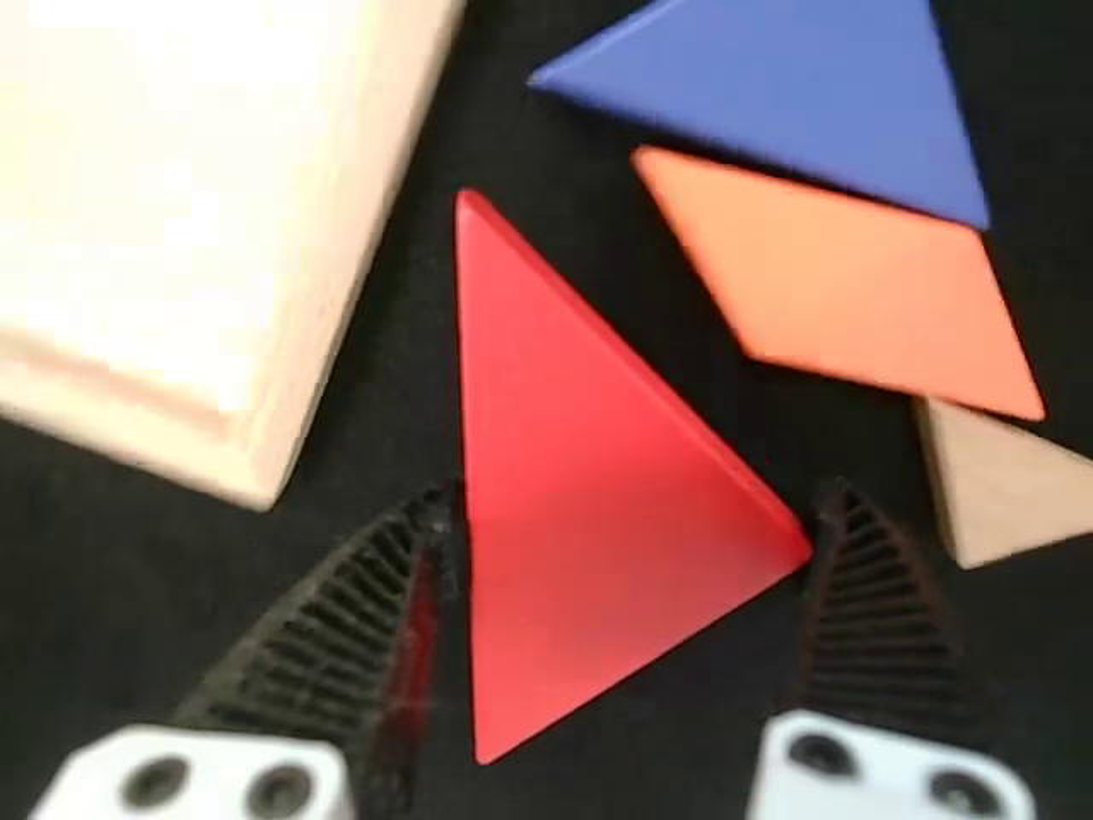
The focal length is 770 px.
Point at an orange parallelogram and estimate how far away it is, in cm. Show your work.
Location: (846, 282)
Edge pixels: (816, 373), (859, 199)
Apparent size = sqrt((859 - 816)^2 + (373 - 199)^2) = 179 px
Physical size: about 2.7 cm
Depth = focal length * physical size / apparent size = 770 * 2.7 / 179 = 11.6 cm
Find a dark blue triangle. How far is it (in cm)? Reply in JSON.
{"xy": [786, 94], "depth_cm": 10.4}
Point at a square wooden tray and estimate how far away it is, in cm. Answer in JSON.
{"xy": [173, 205], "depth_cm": 11.7}
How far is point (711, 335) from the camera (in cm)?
12.7
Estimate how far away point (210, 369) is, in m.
0.128
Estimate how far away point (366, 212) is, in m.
0.116
